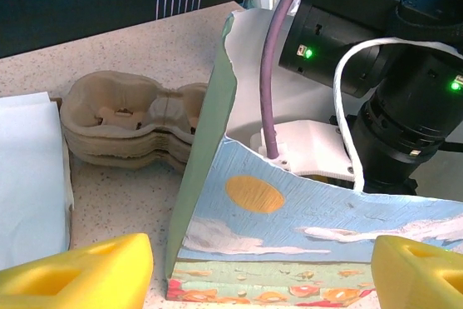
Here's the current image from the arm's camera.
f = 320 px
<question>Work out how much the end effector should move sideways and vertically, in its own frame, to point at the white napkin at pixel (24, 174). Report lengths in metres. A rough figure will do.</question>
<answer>It's 0.24 m left and 0.11 m down.</answer>
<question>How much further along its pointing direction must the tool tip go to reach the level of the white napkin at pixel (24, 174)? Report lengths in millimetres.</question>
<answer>200 mm forward.</answer>
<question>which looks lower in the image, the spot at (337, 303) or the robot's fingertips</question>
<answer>In the image, the spot at (337, 303) appears lower than the robot's fingertips.</answer>
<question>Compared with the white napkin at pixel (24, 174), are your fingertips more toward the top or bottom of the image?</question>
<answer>The fingertips are closer to the bottom edge than the white napkin at pixel (24, 174).</answer>
